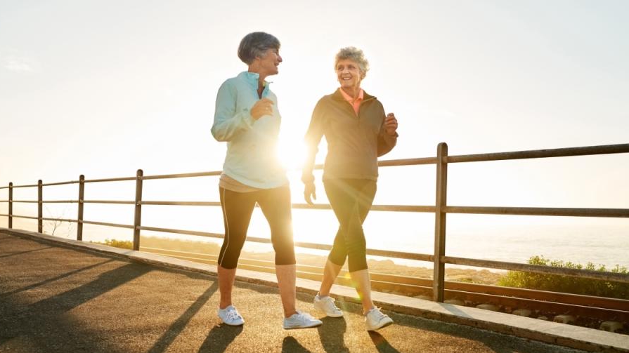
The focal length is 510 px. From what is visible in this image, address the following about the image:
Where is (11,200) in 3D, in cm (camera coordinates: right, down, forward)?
(-834, 66, 1415)

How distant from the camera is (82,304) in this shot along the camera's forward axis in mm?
3860

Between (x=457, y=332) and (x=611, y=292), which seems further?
(x=611, y=292)

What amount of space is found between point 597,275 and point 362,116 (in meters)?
1.71

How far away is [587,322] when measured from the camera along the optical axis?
4.82 metres

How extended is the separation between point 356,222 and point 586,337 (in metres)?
1.43

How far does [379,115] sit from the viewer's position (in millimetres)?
3465

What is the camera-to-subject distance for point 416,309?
11.7 ft

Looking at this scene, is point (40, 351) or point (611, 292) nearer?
point (40, 351)

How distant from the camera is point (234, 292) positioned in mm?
4381

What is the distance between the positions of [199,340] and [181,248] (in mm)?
23287

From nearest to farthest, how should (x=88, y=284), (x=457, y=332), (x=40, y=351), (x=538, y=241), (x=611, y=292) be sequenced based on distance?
(x=40, y=351), (x=457, y=332), (x=88, y=284), (x=611, y=292), (x=538, y=241)

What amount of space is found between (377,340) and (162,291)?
88.7 inches

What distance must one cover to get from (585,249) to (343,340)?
55.1 metres

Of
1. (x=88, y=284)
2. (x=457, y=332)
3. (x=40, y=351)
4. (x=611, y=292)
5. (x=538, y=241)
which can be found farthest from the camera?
(x=538, y=241)

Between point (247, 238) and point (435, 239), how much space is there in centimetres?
240

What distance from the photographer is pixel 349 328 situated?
10.5 feet

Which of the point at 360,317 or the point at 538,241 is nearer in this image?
the point at 360,317

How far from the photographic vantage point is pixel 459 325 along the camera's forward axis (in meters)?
3.30

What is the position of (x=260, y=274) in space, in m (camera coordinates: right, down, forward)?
(-0.55, 1.00, 5.25)

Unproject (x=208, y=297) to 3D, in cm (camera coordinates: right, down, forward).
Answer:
(-86, 98, 417)

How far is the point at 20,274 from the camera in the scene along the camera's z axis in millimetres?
5308

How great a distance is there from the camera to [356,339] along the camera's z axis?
9.66 feet
